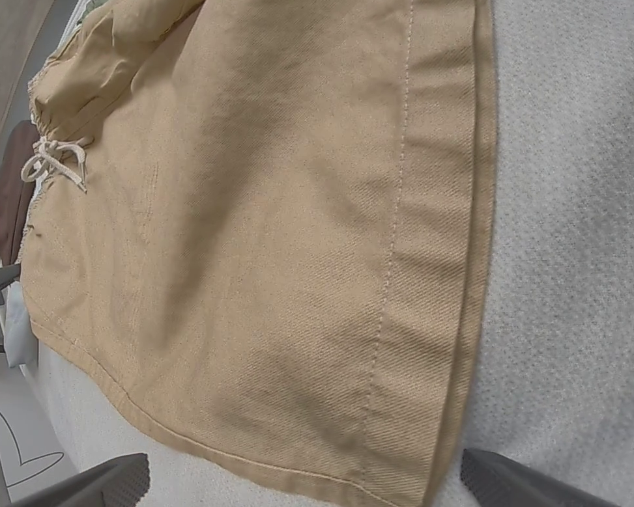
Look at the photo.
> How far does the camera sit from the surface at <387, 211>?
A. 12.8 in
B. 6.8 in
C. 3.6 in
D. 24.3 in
C. 3.6 in
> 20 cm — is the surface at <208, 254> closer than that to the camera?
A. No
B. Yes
B. Yes
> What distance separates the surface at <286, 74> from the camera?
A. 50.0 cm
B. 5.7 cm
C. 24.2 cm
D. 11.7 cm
D. 11.7 cm
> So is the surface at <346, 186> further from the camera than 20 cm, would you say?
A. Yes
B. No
B. No
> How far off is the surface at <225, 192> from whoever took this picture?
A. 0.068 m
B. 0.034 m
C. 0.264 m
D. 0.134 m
D. 0.134 m
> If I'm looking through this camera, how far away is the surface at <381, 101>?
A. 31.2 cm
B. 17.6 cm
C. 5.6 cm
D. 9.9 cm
D. 9.9 cm
